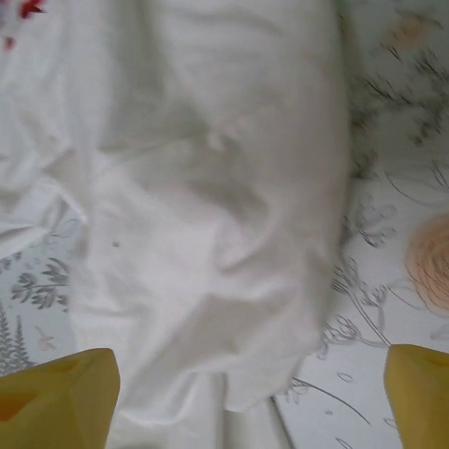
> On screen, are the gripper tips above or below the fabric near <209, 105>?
The gripper tips appear below the fabric near <209, 105> in the shot.
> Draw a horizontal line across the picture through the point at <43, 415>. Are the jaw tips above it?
Yes.
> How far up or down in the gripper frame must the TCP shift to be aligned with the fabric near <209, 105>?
Shift 4.9 cm up.
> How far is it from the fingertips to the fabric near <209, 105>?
12.7 cm from the fingertips.
